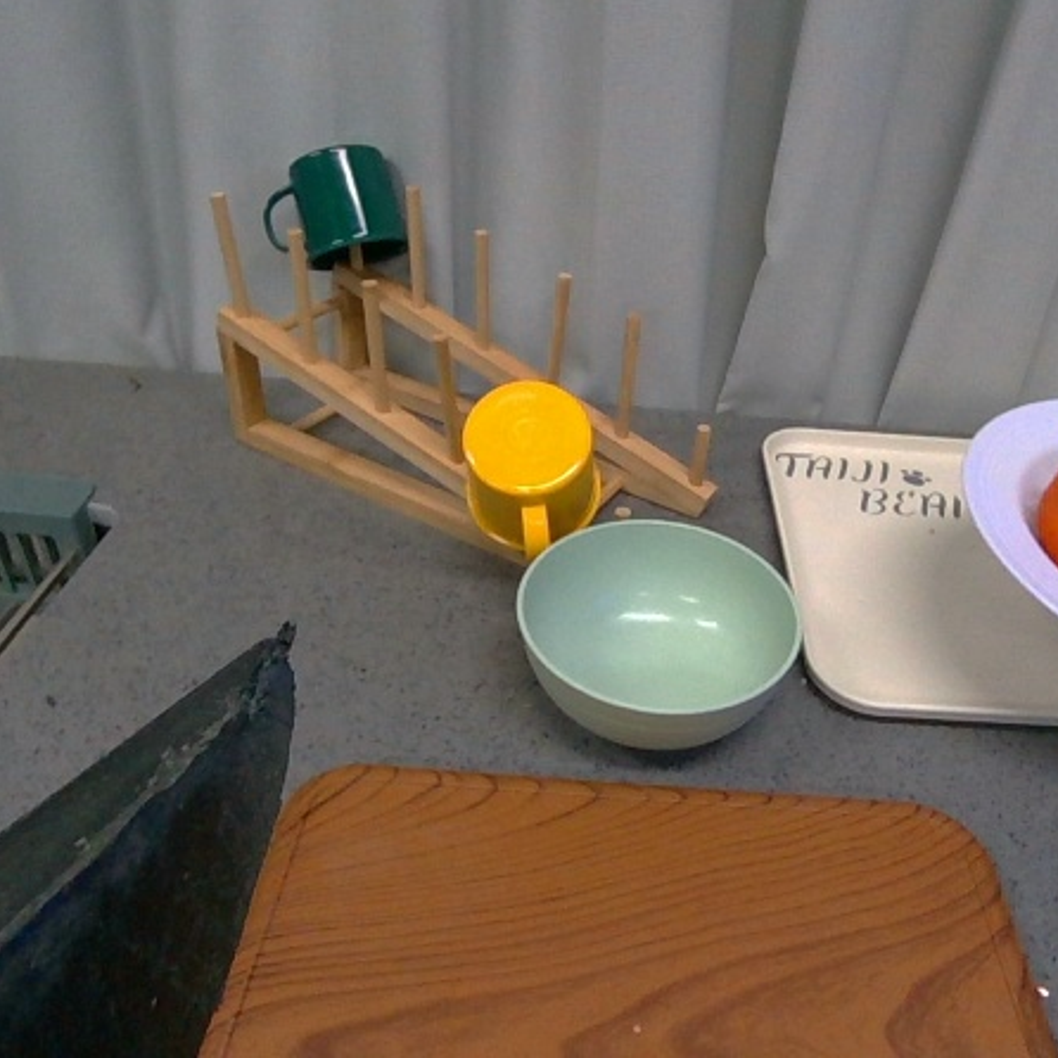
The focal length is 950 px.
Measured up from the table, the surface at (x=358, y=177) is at 6.7 inches.
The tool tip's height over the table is 11.0 inches.
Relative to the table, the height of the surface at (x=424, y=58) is 9.6 inches.
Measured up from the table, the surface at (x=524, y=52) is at 9.9 inches.
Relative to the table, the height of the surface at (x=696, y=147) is 8.0 inches.
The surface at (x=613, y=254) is 4.9 inches above the table.
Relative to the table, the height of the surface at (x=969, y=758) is 0.0 inches.
